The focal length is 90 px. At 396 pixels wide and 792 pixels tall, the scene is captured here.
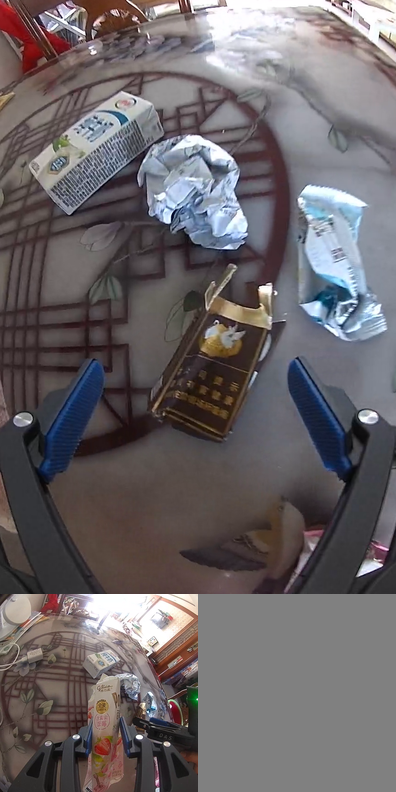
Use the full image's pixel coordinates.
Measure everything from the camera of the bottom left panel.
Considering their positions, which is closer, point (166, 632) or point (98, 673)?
point (98, 673)

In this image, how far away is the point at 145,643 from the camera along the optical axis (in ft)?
6.244

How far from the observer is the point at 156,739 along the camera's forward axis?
0.115 meters

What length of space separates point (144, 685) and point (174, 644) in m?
2.502

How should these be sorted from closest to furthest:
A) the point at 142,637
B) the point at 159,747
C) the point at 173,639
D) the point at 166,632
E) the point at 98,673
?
1. the point at 159,747
2. the point at 98,673
3. the point at 173,639
4. the point at 166,632
5. the point at 142,637

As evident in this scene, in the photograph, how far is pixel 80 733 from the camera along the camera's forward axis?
84mm

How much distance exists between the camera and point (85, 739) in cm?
7.4

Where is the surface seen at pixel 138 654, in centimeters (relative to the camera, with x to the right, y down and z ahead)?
(22.2, -22.5, 47.6)

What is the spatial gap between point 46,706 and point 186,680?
3987 millimetres

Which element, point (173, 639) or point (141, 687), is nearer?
point (141, 687)

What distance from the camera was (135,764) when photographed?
17.9 centimetres

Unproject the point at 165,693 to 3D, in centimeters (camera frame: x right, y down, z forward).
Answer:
(180.5, -0.6, 207.9)

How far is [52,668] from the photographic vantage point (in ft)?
0.696

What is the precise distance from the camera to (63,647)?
0.852 ft

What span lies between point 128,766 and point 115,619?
17.161ft

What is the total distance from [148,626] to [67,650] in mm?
3631

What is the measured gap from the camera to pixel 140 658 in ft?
1.532
